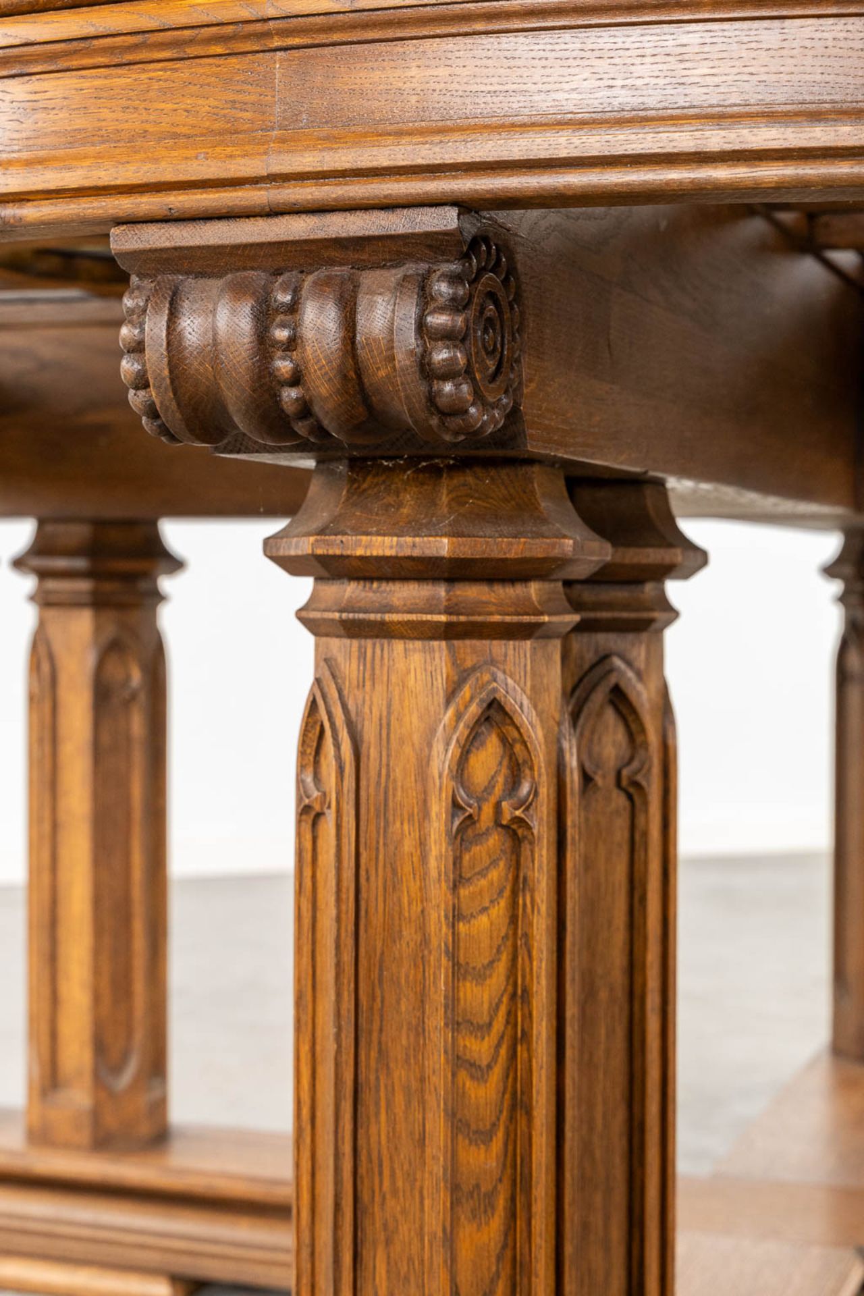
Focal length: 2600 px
(1) 0.2 m wide hole, the carved column shaft at (98, 838) pass or not
Return a boolean.
Solution: true
(2) Which would need a longer box to fit in, the carved column shaft at (98, 838) or the pointed arch motif at (119, 859)?
Solution: the carved column shaft
(3) How far would I have to move to get from the carved capital at (328, 341) to the spiral rosette carving at (473, 342) in a straight line? I need it in meters.
Solution: approx. 0.07 m
(4) Please determine how far apart the pointed arch motif at (119, 859) and the carved column shaft at (98, 838) are. I need it in meters.
Solution: approx. 0.03 m
(5) Which is bigger, the carved capital at (328, 341) or the spiral rosette carving at (473, 342)?
Solution: the carved capital
